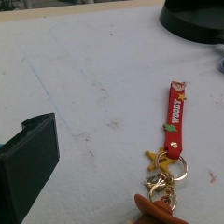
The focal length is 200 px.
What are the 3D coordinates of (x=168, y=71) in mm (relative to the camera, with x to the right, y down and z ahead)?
(83, -59, 290)

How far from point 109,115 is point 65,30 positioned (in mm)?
199

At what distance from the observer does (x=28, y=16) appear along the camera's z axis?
0.37 meters

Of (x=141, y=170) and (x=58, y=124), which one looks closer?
(x=141, y=170)

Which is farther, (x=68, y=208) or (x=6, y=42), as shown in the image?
(x=6, y=42)

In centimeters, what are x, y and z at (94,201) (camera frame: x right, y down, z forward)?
(-1.3, 6.9, 15.8)

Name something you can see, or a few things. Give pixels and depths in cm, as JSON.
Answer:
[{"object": "strap", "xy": [175, 116], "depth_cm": 22.0}]

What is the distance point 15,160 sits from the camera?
0.212 feet

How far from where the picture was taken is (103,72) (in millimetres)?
272

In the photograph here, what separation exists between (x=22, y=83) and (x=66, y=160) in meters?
0.12

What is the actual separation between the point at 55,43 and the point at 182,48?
0.685 feet

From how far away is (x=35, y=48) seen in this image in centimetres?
29.3

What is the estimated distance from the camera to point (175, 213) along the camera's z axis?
157 mm

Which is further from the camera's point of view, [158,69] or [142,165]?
[158,69]

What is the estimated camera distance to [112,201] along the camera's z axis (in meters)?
0.16

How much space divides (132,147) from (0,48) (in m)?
0.23

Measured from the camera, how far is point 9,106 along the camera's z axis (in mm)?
216

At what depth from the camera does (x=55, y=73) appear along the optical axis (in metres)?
0.26
